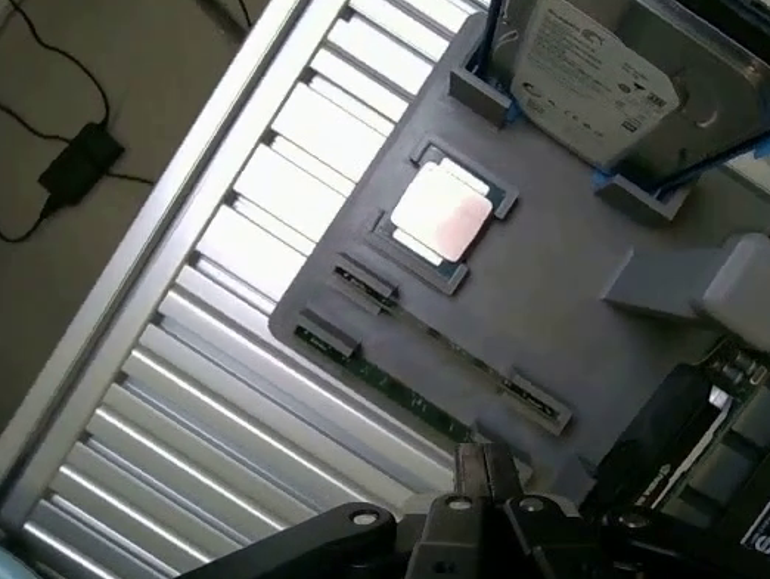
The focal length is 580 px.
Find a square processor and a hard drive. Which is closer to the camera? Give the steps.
Square processor: pixel (444, 209), depth ≈ 29.6 cm
Hard drive: pixel (645, 59), depth ≈ 18.7 cm
Compare the depths: 18.7 < 29.6
Closer to the camera: hard drive
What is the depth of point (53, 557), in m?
0.33
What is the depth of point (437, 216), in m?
0.30
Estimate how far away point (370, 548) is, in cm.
9.8
